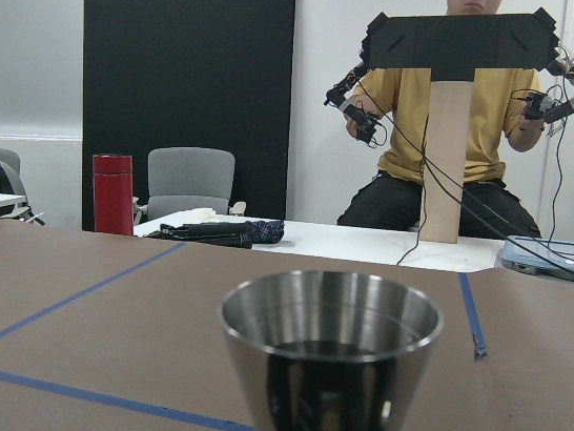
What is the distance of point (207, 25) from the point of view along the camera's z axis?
245.9cm

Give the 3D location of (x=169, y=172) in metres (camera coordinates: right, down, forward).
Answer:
(-0.589, -0.214, 2.446)

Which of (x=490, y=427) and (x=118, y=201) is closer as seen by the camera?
(x=490, y=427)

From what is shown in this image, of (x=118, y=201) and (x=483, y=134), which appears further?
(x=483, y=134)

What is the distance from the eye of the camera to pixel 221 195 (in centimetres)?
247.1

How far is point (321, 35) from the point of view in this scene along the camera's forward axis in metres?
2.446

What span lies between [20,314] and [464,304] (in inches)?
17.90

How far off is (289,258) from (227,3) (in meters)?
2.084

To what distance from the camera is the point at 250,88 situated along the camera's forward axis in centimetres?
247.5

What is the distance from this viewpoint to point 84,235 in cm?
77.3

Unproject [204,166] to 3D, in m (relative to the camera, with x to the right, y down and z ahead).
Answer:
(-0.415, -0.246, 2.447)

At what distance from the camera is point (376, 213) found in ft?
4.976

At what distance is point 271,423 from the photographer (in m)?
0.206

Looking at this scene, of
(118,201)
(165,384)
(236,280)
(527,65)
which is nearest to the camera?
(165,384)

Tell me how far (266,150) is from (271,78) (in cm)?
36.4

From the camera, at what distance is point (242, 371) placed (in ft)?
0.694

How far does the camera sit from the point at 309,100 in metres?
2.513

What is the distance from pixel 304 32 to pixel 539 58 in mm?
1546

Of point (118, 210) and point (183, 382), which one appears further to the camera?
point (118, 210)

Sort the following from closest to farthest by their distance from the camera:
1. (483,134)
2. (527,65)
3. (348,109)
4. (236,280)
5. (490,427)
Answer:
(490,427)
(236,280)
(527,65)
(348,109)
(483,134)

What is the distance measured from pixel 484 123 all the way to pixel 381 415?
60.70 inches

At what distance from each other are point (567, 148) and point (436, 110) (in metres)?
1.453

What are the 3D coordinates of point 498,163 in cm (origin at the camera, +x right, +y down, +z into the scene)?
(70.2, -17.3, 163.0)
